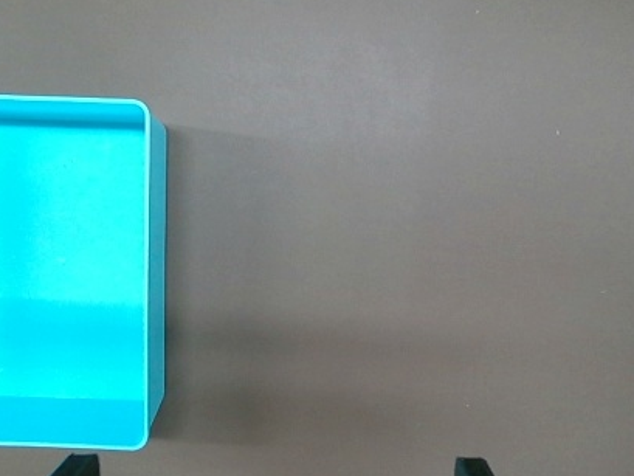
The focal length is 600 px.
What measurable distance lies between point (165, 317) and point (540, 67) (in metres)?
0.475

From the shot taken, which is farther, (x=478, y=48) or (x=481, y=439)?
(x=481, y=439)

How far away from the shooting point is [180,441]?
66.0 cm

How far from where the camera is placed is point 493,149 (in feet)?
2.075

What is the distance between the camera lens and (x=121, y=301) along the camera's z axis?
2.106 feet

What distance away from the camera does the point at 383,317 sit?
0.649 metres

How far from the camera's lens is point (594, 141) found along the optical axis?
24.91 inches

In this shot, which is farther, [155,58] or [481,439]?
[481,439]

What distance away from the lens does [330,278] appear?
0.644 meters

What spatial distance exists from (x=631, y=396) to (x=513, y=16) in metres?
0.432

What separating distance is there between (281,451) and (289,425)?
0.032 meters

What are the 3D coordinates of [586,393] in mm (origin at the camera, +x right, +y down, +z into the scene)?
(299, 172, 660)

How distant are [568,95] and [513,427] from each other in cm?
36.4

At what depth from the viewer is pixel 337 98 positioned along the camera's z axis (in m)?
0.625

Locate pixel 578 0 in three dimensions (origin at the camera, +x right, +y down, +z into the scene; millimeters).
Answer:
(271, -245, 618)

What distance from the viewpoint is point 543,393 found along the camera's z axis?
0.659 metres

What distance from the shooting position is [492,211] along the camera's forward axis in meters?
0.639

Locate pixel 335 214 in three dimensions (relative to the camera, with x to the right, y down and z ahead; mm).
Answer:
(20, -25, 637)

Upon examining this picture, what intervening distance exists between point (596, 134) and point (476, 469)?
580mm

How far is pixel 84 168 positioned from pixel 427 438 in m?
0.470
